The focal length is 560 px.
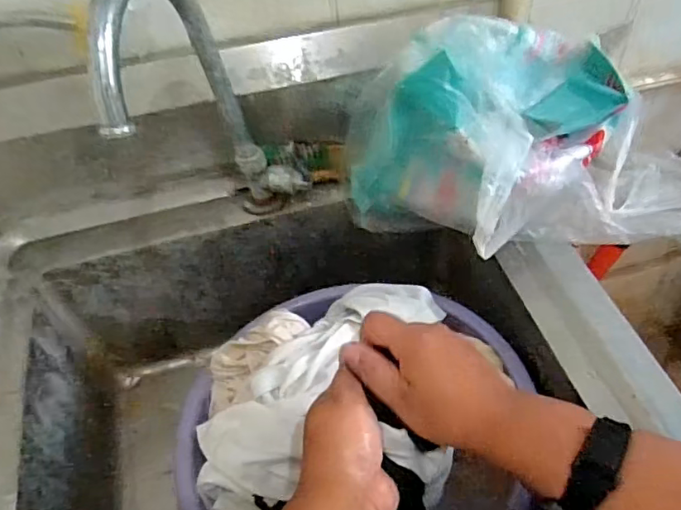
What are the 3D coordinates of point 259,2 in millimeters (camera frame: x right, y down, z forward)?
(-73, -241, 599)

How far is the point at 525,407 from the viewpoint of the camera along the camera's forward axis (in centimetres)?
34.0

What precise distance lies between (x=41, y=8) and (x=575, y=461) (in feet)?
1.930

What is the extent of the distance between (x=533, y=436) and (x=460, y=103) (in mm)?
254

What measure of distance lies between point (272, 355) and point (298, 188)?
18.4 centimetres

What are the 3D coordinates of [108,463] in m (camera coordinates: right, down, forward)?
(-0.246, 0.229, 0.608)

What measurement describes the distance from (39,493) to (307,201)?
37.0 centimetres

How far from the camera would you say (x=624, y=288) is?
1.155 m

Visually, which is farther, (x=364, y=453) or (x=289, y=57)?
(x=289, y=57)

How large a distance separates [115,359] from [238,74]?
0.371 metres

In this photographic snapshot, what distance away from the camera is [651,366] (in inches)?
16.69

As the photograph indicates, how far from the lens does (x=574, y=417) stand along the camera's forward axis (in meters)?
0.331

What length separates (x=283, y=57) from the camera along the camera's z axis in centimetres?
60.2

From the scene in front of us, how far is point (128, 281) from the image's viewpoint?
0.628 m

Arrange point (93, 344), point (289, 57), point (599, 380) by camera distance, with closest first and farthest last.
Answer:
1. point (599, 380)
2. point (289, 57)
3. point (93, 344)

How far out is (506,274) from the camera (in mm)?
523

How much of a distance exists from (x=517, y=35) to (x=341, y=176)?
8.62 inches

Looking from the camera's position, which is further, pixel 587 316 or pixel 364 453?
pixel 587 316

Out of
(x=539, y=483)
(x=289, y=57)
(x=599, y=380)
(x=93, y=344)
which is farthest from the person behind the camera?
(x=93, y=344)

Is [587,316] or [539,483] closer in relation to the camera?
[539,483]

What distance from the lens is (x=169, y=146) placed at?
0.634 m

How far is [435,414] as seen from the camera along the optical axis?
1.147ft

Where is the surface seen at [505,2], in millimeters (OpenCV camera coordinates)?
(188, -274, 643)
